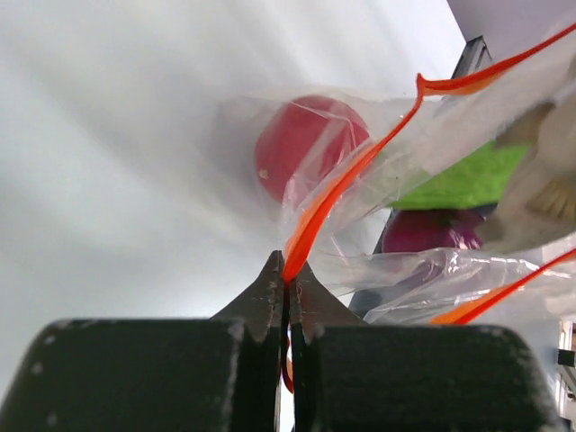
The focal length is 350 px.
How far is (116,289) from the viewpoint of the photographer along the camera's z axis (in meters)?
0.191

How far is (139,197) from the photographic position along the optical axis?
20.5 cm

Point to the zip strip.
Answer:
[353, 170]

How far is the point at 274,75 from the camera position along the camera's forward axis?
281 millimetres

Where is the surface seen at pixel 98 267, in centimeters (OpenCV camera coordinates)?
(-10.4, 3.0, 18.7)

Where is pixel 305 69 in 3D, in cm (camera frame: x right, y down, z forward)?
(1.1, -12.3, 30.3)

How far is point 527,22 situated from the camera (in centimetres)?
53.4

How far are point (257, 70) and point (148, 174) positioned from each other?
0.397ft

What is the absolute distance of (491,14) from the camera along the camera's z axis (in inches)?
21.52

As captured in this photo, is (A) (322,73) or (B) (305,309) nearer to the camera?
(B) (305,309)

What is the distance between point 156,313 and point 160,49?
16.3 centimetres

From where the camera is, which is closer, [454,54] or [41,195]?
[41,195]

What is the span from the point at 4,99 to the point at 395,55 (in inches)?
14.50

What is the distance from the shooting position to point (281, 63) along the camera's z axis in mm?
286

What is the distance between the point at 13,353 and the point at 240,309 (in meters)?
0.144

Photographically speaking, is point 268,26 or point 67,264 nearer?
point 67,264

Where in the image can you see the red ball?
(304,146)

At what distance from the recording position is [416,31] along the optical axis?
441 mm

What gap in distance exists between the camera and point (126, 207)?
0.199 meters
